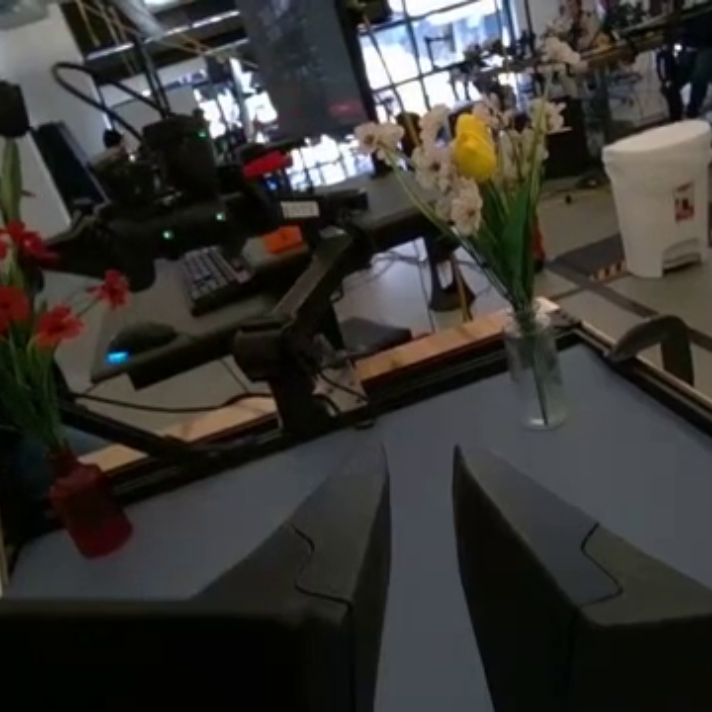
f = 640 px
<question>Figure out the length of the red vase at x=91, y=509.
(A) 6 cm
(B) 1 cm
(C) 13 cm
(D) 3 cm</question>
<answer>C</answer>
